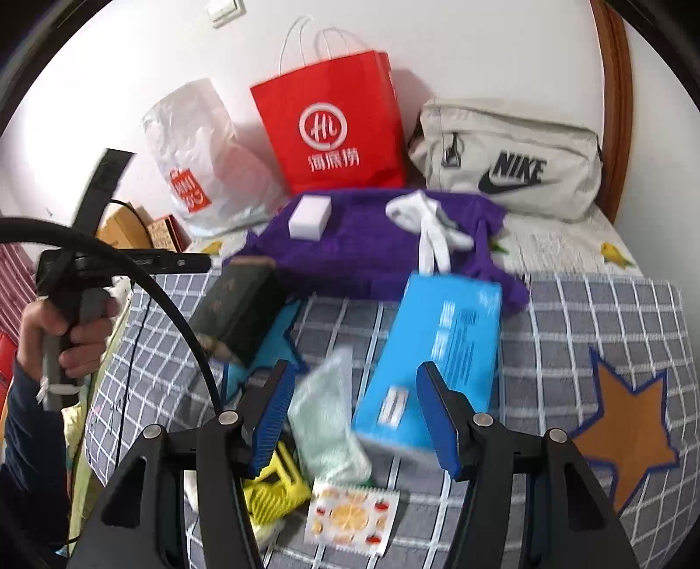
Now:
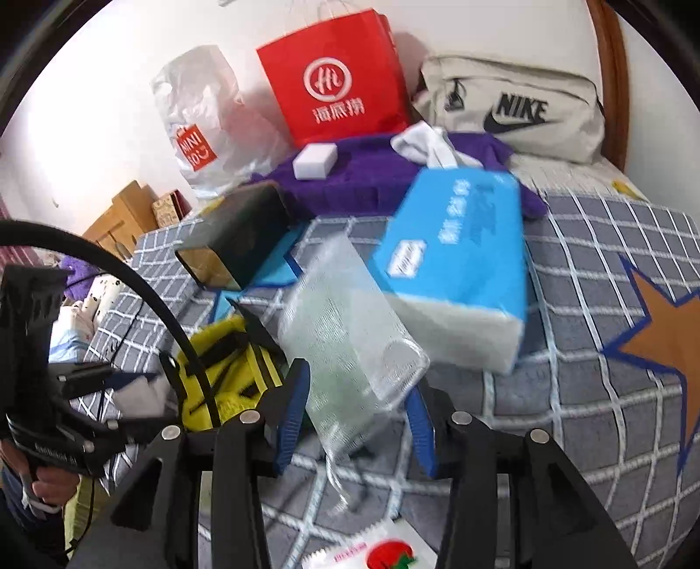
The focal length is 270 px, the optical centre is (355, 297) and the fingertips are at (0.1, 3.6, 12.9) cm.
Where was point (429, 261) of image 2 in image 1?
[409, 410]
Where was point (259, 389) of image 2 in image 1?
[280, 478]
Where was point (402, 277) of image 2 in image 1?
[387, 426]
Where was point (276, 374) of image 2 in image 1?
[295, 468]
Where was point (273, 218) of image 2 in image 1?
[271, 297]
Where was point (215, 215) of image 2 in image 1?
[217, 294]
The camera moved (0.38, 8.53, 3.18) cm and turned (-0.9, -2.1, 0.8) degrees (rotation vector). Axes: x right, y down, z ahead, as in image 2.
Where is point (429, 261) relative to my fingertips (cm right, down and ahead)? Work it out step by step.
Match in image 1: (409, 410)
Lens distortion: too large to triangulate
Estimated depth ≈ 13.1 cm
Right of the camera = (x - centre x) × depth / focal length = (429 - 355) × 13.1 / 270 = 3.6 cm
Down from the camera = (y - centre y) × depth / focal length = (261 - 297) × 13.1 / 270 = -1.7 cm
From the fingertips = (right, down, depth) - fingertips = (3.6, -1.7, 13.1) - (0.1, 3.6, 12.9) = (3.5, -5.3, 0.2) cm
If I closed now, would that point be between the fingertips? no
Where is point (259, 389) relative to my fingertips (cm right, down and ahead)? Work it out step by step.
Match in image 1: (280, 478)
Lens distortion: too large to triangulate
Estimated depth ≈ 14.3 cm
Right of the camera ≈ -5.6 cm
Down from the camera ≈ 5.3 cm
From the fingertips = (right, down, depth) - fingertips = (-5.6, 5.3, 14.3) - (0.1, 3.6, 12.9) = (-5.7, 1.7, 1.4) cm
If I closed now, would that point be between the fingertips? no
